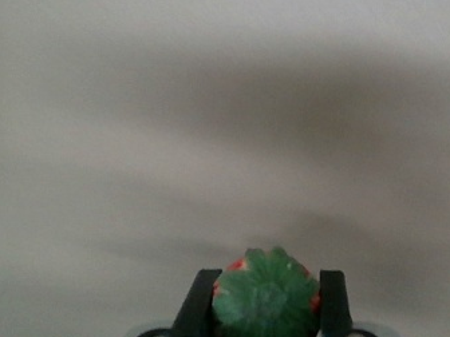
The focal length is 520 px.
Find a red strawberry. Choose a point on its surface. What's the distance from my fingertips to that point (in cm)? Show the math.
Where the fingertips would meet: at (268, 300), depth: about 16.4 cm
Red strawberry: at (265, 305), depth: about 13.3 cm
Ahead = object depth - fingertip depth = 13.3 - 16.4 = -3.1 cm
Right of the fingertips: about 0.1 cm
Down from the fingertips: about -1.1 cm
Distance = sqrt(ahead^2 + right^2 + down^2) = sqrt((-3.1)^2 + 0.1^2 + (-1.1)^2) = 3.3 cm
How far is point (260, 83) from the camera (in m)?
0.18
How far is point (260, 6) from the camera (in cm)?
17.8
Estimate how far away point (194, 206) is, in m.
0.20
